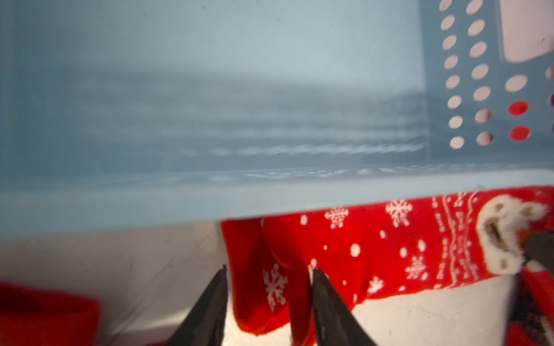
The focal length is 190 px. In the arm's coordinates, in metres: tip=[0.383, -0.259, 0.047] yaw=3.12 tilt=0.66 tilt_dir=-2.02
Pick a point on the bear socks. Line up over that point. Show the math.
Bear socks: pixel (389, 248)
Where the gripper would land: (265, 270)
Offset right in the image ≈ 0.083 m
Offset up in the image ≈ 0.005 m
Image right, in the arm's axes = (cos(yaw), sin(yaw)) = (cos(3.12), sin(3.12)) = (-1.000, 0.022)
Image up, in the arm's axes = (-sin(yaw), cos(yaw)) = (-0.022, -1.000)
Move = offset right * image right + offset up * image up = 0.083 * (-1.000, 0.022) + 0.005 * (-0.022, -1.000) = (-0.083, -0.003) m
Target = tip + move = (0.383, -0.259) + (-0.083, -0.003) = (0.300, -0.262) m
Length of the move = sqrt((-0.083)^2 + (-0.003)^2) = 0.083 m
Lined up already (within 0.02 m)? 0.083 >= 0.02, so no
